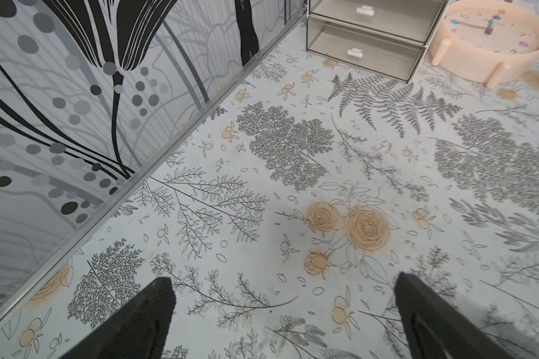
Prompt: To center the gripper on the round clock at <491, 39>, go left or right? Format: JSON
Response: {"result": "right"}

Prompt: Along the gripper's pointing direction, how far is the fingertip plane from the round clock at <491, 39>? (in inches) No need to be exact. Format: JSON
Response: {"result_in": 11}

